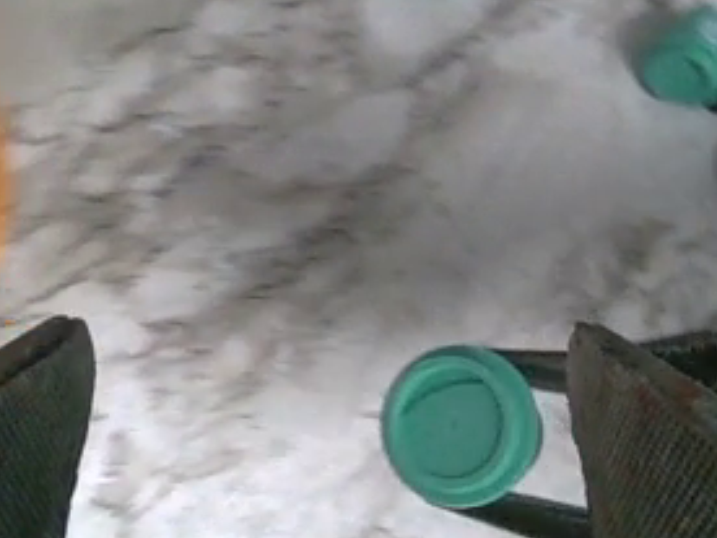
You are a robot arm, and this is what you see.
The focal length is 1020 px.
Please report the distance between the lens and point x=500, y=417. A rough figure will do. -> 9 inches
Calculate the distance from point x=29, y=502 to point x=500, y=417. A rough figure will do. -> 5 inches
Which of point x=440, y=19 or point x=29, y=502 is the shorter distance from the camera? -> Point x=29, y=502
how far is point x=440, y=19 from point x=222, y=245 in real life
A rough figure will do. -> 5 inches
